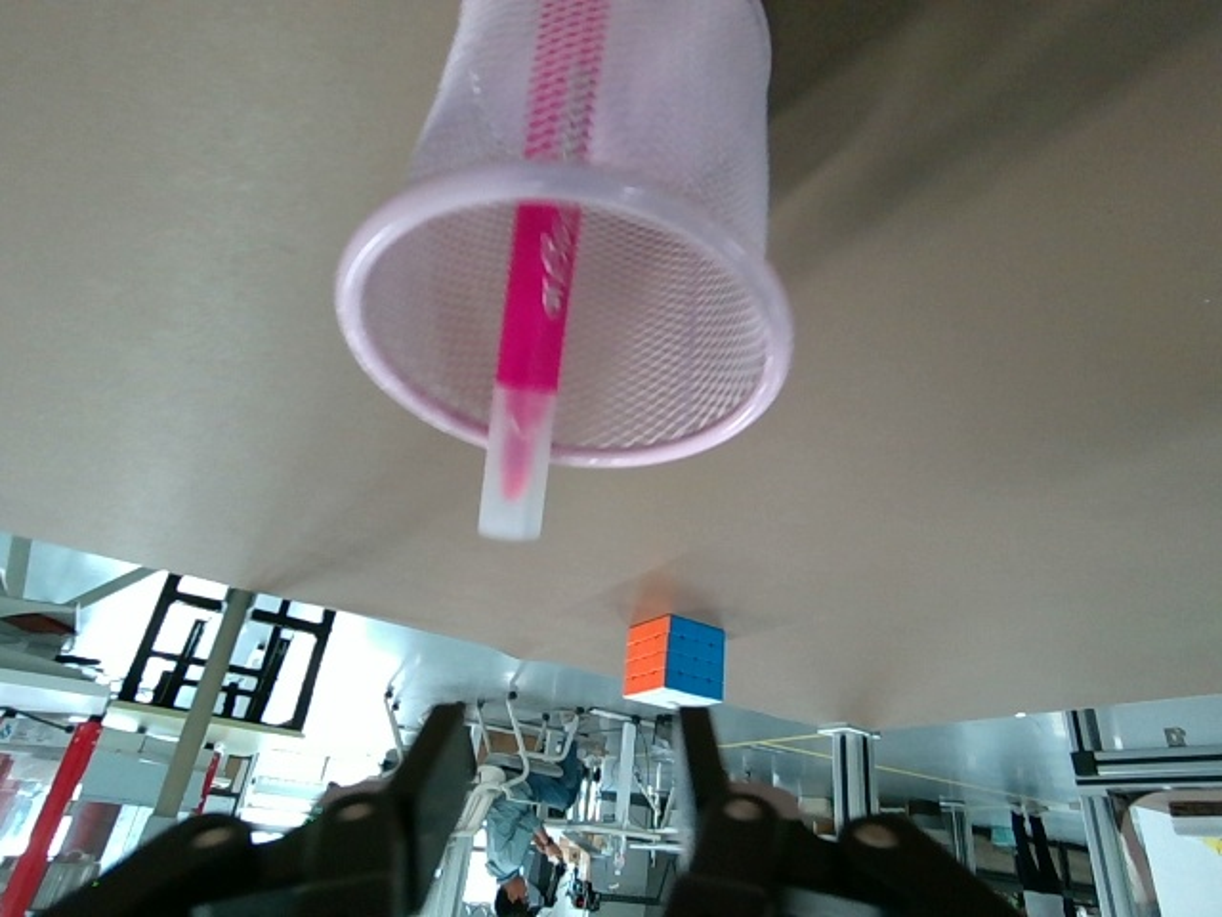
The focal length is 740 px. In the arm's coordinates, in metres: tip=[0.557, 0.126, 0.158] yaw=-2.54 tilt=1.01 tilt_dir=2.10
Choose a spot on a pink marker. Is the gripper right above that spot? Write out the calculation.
Pink marker: at (543, 268)
Spot straight below the gripper: (632, 229)
Error right in the image ~ -0.009 m
Error up in the image ~ 0.068 m (as if seen from straight overhead; perspective puts the point's pixel below the landing spot)
Image right, in the arm's axes = (cos(yaw), sin(yaw)) = (cos(-2.54), sin(-2.54)) = (-0.824, -0.566)
Image up, in the arm's axes = (-sin(yaw), cos(yaw)) = (0.566, -0.824)
Move = error right * image right + error up * image up = -0.009 * (-0.824, -0.566) + 0.068 * (0.566, -0.824) = (0.046, -0.051) m
New position = tip + move = (0.557, 0.126) + (0.046, -0.051) = (0.603, 0.075) m
Length of the move = sqrt(0.046**2 + (-0.051)**2) = 0.069 m
Lined up (within 0.02 m)? 0.069 >= 0.02, so no
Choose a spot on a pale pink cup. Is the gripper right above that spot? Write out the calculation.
Pale pink cup: at (686, 287)
Spot straight below the gripper: (632, 229)
Error right in the image ~ 0.018 m
Error up in the image ~ 0.028 m (as if seen from straight overhead; perspective puts the point's pixel below the landing spot)
Image right, in the arm's axes = (cos(yaw), sin(yaw)) = (cos(-2.54), sin(-2.54)) = (-0.824, -0.566)
Image up, in the arm's axes = (-sin(yaw), cos(yaw)) = (0.566, -0.824)
Move = error right * image right + error up * image up = 0.018 * (-0.824, -0.566) + 0.028 * (0.566, -0.824) = (0.001, -0.033) m
New position = tip + move = (0.557, 0.126) + (0.001, -0.033) = (0.558, 0.093) m
Length of the move = sqrt(0.001**2 + (-0.033)**2) = 0.033 m
Lined up (within 0.02 m)? 0.033 >= 0.02, so no
